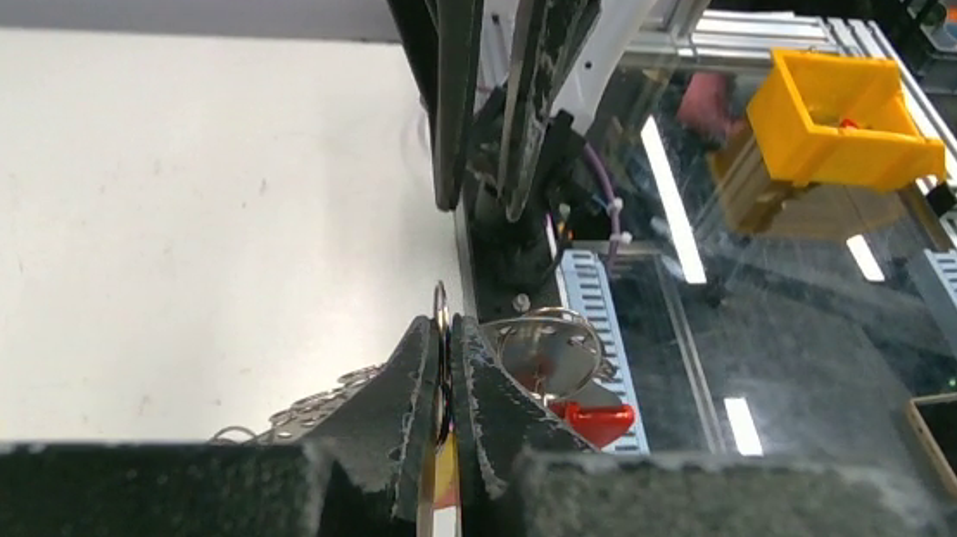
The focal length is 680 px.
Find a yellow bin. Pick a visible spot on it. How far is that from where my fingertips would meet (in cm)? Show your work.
Where the fingertips would meet: at (450, 329), depth ≈ 14.9 cm
Yellow bin: at (876, 149), depth ≈ 63.4 cm
Forward = object depth - fingertip depth = 63.4 - 14.9 = 48.5 cm
Right of the fingertips ≈ 40.4 cm
Down from the fingertips ≈ -11.0 cm
Straight-line distance = √(forward² + right² + down²) = √(48.5² + 40.4² + (-11.0)²) = 64.1 cm
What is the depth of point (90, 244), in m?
0.54
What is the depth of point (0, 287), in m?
0.51
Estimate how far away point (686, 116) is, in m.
0.73
